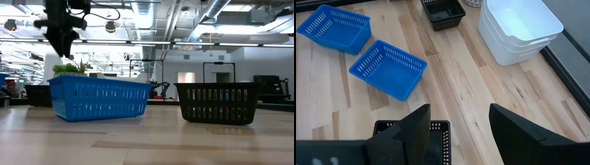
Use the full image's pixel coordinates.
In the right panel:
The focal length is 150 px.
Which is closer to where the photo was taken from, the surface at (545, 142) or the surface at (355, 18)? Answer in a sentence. In the comparison between the surface at (545, 142) and the surface at (355, 18), the closer to the camera is the surface at (545, 142).
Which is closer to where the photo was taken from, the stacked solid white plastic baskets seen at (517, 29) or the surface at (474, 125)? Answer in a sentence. In the comparison between the stacked solid white plastic baskets seen at (517, 29) and the surface at (474, 125), the closer to the camera is the surface at (474, 125).
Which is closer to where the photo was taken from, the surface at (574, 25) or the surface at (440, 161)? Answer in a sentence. In the comparison between the surface at (574, 25) and the surface at (440, 161), the closer to the camera is the surface at (440, 161).
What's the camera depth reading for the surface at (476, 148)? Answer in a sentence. The z-distance from the camera to the surface at (476, 148) is 35.7 centimetres.
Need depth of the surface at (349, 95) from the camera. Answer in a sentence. The distance from the camera to the surface at (349, 95) is 40.2 centimetres.
